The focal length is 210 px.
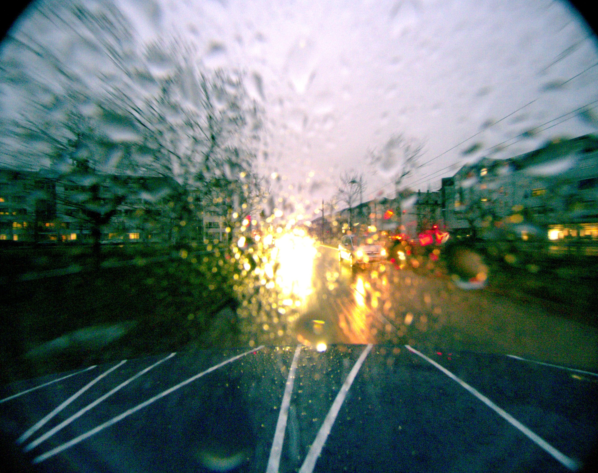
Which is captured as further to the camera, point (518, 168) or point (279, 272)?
point (518, 168)

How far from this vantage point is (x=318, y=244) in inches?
1482

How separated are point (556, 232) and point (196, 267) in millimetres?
54974

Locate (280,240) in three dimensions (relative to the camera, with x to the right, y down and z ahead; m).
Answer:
(-4.99, 0.51, 53.84)

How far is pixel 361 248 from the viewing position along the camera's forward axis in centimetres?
1089

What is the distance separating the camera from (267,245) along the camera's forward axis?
24299 mm

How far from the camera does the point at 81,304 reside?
16.1ft

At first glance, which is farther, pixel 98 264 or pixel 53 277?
pixel 98 264

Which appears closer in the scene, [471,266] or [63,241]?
[471,266]

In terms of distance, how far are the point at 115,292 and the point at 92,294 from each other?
18.4 inches

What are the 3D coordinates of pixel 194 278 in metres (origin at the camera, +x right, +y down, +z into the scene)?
(-3.92, 1.48, 7.81)

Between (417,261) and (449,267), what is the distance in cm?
204

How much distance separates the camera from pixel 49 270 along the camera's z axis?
412 inches

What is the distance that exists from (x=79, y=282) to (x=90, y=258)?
39.3 feet

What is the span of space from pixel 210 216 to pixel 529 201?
7867cm

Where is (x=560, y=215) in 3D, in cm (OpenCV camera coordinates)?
(4307, -383, 3478)

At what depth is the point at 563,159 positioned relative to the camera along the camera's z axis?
113 ft

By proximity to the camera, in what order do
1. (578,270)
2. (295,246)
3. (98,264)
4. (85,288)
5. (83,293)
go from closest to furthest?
(83,293) → (85,288) → (578,270) → (98,264) → (295,246)

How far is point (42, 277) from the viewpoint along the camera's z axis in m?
8.65

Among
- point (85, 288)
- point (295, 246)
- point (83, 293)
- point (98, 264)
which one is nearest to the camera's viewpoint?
point (83, 293)

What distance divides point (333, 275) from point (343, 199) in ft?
54.0

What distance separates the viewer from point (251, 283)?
780 centimetres

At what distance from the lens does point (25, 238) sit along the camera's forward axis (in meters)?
60.2
